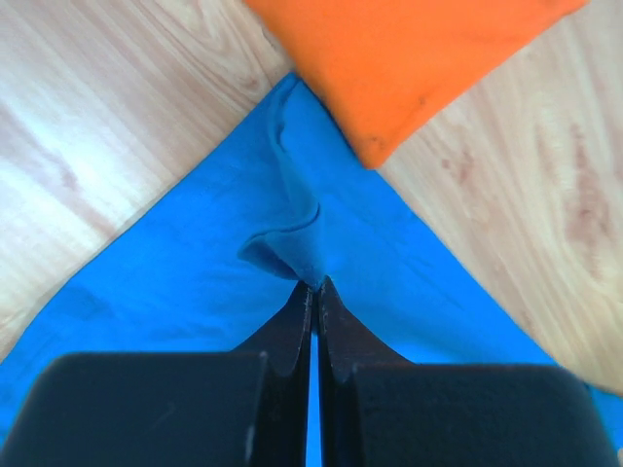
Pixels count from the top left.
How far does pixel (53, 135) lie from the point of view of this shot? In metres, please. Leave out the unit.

0.195

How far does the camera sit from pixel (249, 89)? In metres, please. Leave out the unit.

0.225

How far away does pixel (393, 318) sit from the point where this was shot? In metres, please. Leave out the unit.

0.303

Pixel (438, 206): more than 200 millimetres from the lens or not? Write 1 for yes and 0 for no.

1

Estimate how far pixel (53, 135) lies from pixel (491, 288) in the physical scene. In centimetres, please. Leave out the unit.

34.7

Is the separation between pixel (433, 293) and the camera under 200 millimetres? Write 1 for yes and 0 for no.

0

